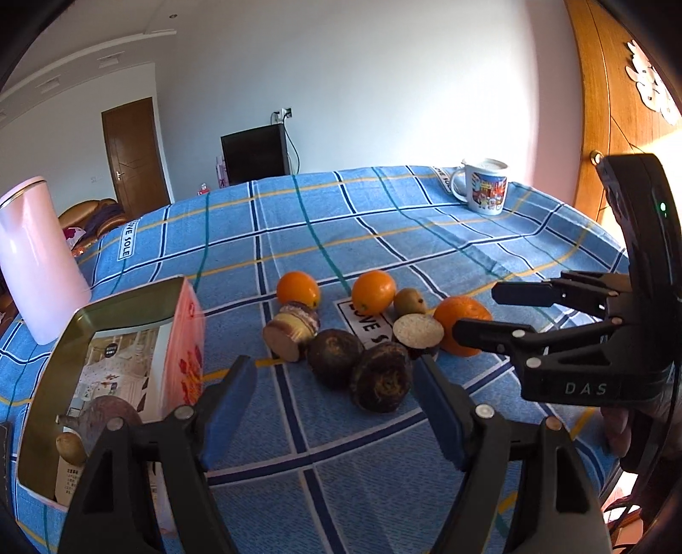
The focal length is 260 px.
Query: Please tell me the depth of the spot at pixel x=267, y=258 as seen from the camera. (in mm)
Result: It's roughly 309 mm from the lens.
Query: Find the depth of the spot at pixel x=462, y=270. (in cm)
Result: Depth: 25.9 cm.
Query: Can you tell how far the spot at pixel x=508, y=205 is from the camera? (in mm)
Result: 420 mm from the camera.
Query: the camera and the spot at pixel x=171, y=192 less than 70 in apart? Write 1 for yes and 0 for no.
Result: 0
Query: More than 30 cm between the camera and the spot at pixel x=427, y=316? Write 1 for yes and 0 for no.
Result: 0
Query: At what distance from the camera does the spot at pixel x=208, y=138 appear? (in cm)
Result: 216.6 cm, roughly.
